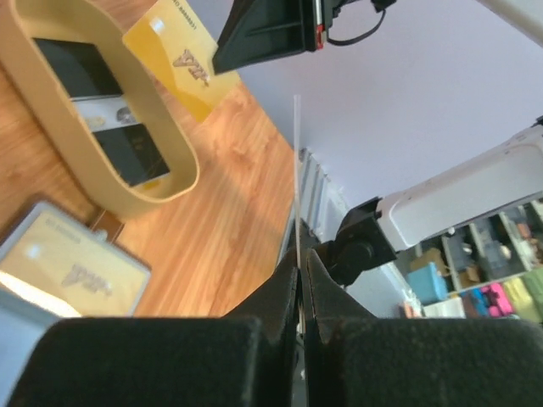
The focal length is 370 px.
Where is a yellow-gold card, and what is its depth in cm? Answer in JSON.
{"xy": [169, 40], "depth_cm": 26.1}
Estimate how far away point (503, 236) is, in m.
4.265
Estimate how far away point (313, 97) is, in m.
0.684
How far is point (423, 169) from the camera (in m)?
0.752
